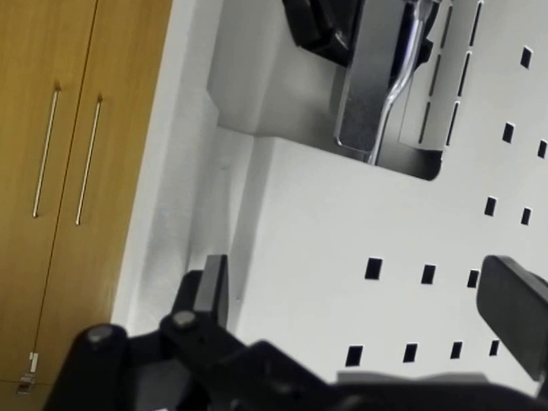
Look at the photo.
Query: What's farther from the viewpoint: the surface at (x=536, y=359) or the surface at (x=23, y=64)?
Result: The surface at (x=23, y=64)
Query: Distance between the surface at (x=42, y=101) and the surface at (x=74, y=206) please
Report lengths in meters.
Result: About 0.55 m
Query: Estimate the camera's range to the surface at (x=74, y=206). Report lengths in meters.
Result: About 2.37 m
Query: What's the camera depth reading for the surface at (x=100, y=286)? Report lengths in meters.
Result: About 2.43 m
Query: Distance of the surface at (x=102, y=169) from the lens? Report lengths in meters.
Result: About 2.40 m
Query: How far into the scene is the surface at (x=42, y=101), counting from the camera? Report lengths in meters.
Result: About 2.31 m
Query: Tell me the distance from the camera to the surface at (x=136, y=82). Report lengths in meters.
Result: About 2.42 m
